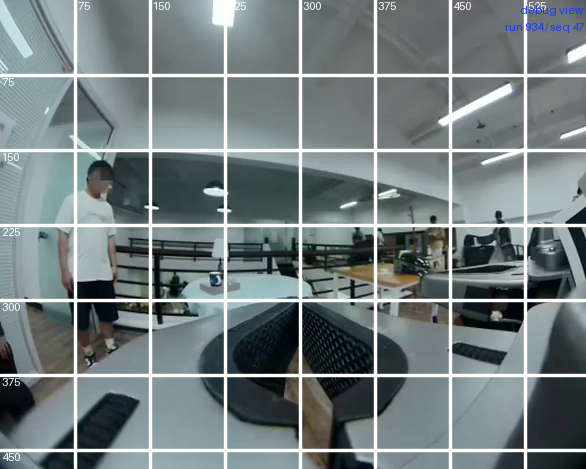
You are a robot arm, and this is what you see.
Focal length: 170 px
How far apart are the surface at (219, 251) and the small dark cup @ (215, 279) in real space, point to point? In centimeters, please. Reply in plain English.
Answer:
The real-world distance between the surface at (219, 251) and the small dark cup @ (215, 279) is approximately 46cm.
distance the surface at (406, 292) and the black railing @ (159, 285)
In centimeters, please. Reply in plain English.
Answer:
The black railing @ (159, 285) lies at a distance from the surface at (406, 292) of about 392cm.
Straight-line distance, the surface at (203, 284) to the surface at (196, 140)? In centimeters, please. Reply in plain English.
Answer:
A string stretched from the surface at (203, 284) to the surface at (196, 140) would measure 174cm.
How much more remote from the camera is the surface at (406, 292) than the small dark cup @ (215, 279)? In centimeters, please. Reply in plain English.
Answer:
Compared with the small dark cup @ (215, 279), the surface at (406, 292) is farther from the lens by 179cm.
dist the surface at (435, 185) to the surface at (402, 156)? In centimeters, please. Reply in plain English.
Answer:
The 3D distance between the surface at (435, 185) and the surface at (402, 156) comes to 142cm.
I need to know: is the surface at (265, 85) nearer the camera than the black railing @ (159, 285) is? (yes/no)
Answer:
No.
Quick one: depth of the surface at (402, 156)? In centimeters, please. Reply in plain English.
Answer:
The camera sees the surface at (402, 156) at a depth of 307cm.
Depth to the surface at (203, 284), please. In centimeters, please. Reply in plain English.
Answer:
The estimated depth of the surface at (203, 284) from the camera is 114cm.
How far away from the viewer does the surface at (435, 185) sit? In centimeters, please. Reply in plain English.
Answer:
The estimated depth of the surface at (435, 185) from the camera is 350cm.
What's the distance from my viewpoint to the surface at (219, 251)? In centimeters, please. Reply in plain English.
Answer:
In this image, the depth of the surface at (219, 251) is roughly 152cm.
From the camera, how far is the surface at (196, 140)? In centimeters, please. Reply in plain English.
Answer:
The depth of the surface at (196, 140) is 177cm.
